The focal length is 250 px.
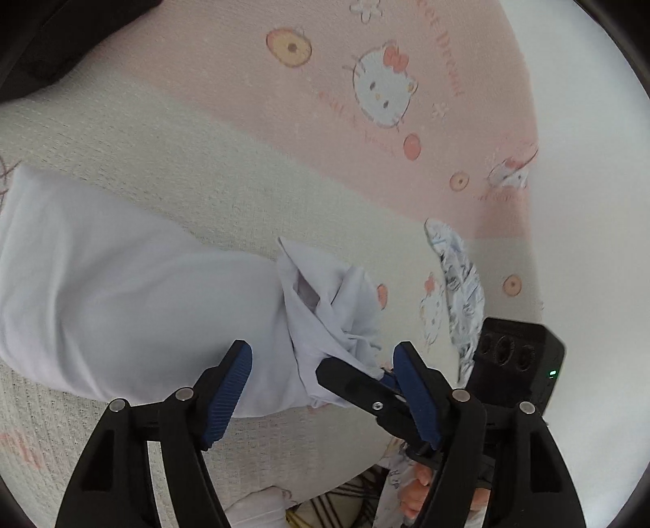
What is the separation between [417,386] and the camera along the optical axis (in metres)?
0.081

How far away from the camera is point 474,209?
0.571m

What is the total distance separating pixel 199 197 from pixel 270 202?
0.057 meters

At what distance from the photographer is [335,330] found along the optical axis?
131mm

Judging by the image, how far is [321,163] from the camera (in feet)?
0.751

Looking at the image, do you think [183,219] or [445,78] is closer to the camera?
[183,219]

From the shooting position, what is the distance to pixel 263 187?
174 mm

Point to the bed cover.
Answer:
(252, 171)

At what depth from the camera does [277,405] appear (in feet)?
0.442

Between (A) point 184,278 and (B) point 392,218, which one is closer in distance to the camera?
(A) point 184,278

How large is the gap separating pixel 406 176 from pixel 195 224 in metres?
0.376

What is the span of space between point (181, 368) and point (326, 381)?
70mm

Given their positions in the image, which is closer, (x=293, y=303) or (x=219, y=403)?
(x=219, y=403)

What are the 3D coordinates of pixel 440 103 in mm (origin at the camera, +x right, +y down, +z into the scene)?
(232, -336, 358)

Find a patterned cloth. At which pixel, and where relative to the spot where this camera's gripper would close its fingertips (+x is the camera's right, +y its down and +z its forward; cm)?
(459, 284), offset (29.6, -1.8, 34.8)

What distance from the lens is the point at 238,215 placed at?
0.506ft

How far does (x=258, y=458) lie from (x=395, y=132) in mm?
495

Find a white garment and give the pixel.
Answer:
[122,301]

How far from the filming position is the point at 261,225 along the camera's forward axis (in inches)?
6.60

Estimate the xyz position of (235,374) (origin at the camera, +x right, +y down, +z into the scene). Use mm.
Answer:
(-34, 39, 89)
